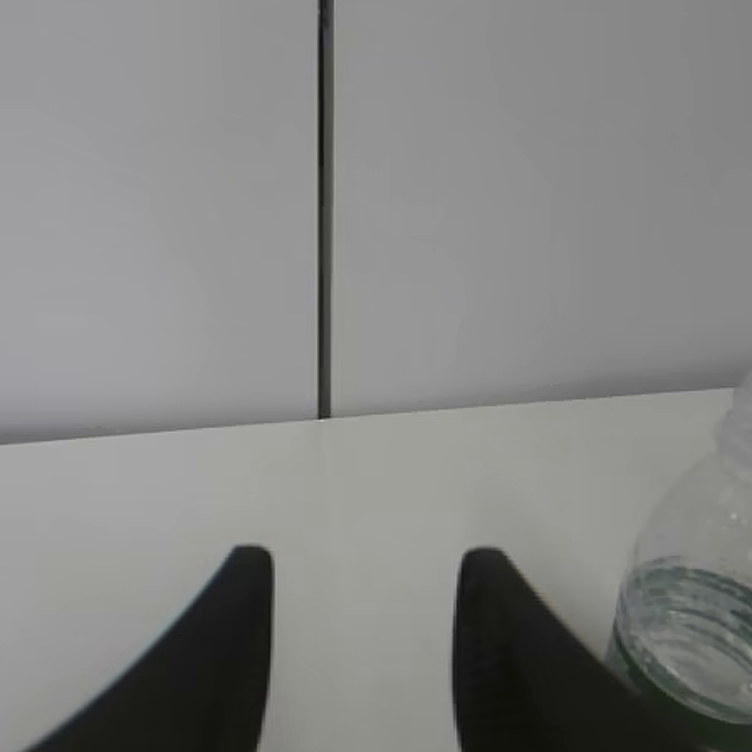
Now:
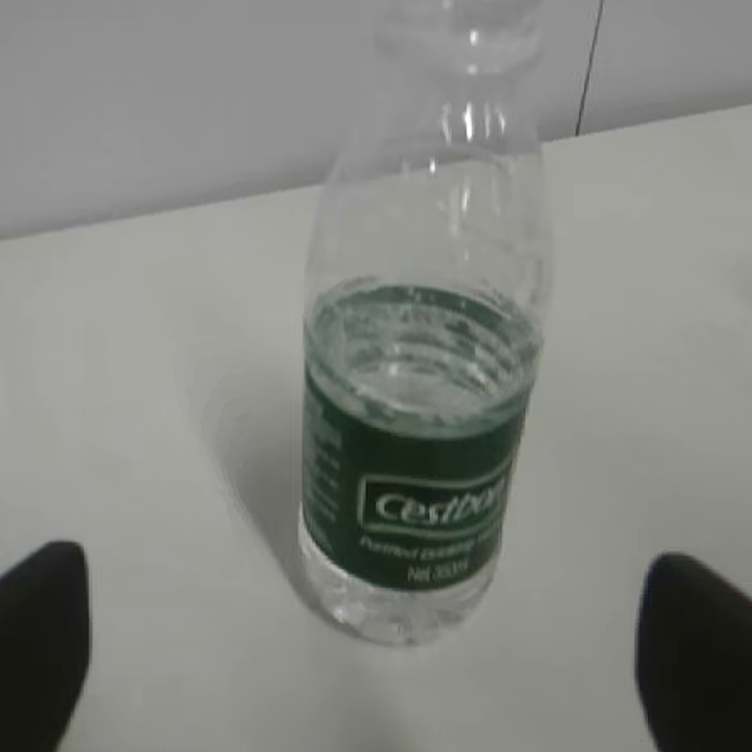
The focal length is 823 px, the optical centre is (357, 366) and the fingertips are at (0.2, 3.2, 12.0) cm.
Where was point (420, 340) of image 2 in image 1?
[706, 616]
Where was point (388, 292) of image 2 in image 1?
[684, 572]
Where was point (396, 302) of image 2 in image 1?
[691, 581]
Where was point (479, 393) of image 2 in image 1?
out of view
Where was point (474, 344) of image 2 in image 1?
out of view
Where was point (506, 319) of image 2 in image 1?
out of view
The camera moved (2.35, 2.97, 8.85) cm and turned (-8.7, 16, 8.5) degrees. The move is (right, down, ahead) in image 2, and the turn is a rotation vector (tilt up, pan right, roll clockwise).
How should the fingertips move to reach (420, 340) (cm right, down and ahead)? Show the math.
Match in image 1: (706, 616)
Lens distortion: small
Without the rotation = (706, 616) rotated by (8.7, -16, -8.5) degrees = (472, 439)
Shift in y = 439 - 340 = 99 px
Pixels from centre = 439 - 366 = 73 px
Depth = (focal length × move down - pixels from centre × move ahead) / shift = (823 × 2.97 - 73 × 8.85) / 99 = (2444.31 - 646.05) / 99 = 1798.26 / 99 = 18.2 cm
Right of the camera = (x - centre x) × depth / focal length = (420 - 357) × 18.2 / 823 = 1.4 cm
Down from the camera = (y - centre y) × depth / focal length = (340 - 366) × 18.2 / 823 = -0.6 cm
From the fingertips = (right, down, depth) - fingertips = (1.4, -0.6, 18.2) - (0.2, 3.2, 12.0) = (1.2, -3.8, 6.2) cm
Is that point where the fingertips would close? no
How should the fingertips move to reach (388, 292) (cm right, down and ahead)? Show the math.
Match in image 1: (684, 572)
Lens distortion: small
Without the rotation = (684, 572) rotated by (8.7, -16, -8.5) degrees = (450, 404)
Shift in y = 404 - 292 = 112 px
Pixels from centre = 404 - 366 = 38 px
Depth = (focal length × move down - pixels from centre × move ahead) / shift = (823 × 2.97 - 38 × 8.85) / 112 = (2444.31 - 336.3) / 112 = 2108.01 / 112 = 18.8 cm
Right of the camera = (x - centre x) × depth / focal length = (388 - 357) × 18.8 / 823 = 0.7 cm
Down from the camera = (y - centre y) × depth / focal length = (292 - 366) × 18.8 / 823 = -1.7 cm
From the fingertips = (right, down, depth) - fingertips = (0.7, -1.7, 18.8) - (0.2, 3.2, 12.0) = (0.5, -4.9, 6.8) cm
Is that point where the fingertips would close? no
